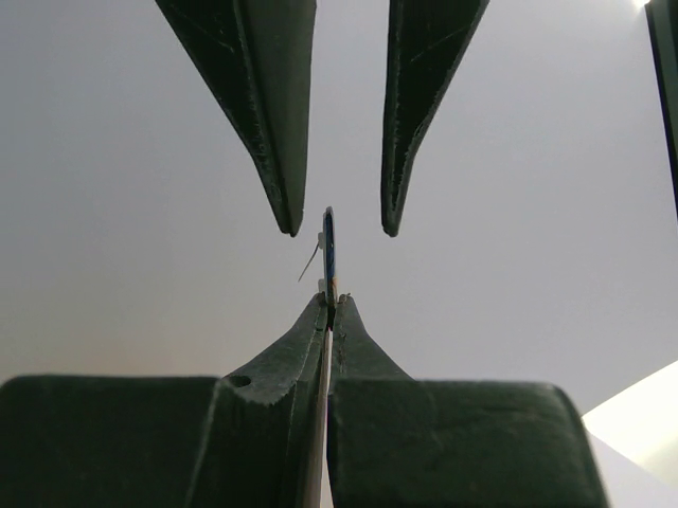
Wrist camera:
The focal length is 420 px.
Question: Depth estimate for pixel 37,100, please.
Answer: Relative to the camera, pixel 37,100 sits at a depth of 50.7 centimetres.

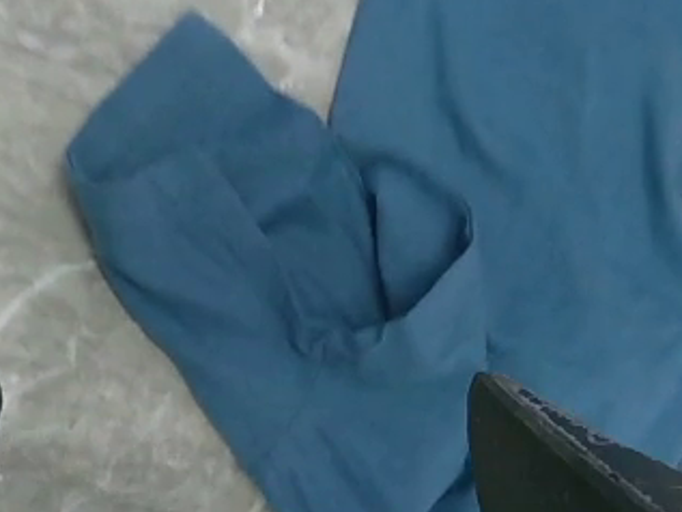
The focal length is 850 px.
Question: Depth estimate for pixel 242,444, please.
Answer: Relative to the camera, pixel 242,444 sits at a depth of 33.9 centimetres.

